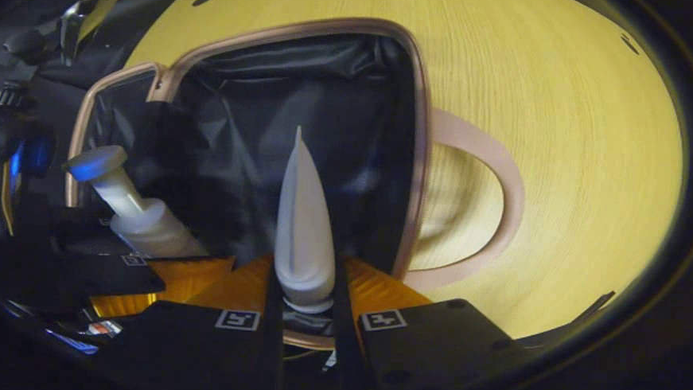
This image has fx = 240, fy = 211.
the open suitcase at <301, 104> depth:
214mm
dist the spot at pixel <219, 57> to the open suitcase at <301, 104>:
101mm
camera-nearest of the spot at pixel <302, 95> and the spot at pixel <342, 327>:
The spot at pixel <342, 327>
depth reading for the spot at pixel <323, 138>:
215mm
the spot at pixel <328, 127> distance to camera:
213mm
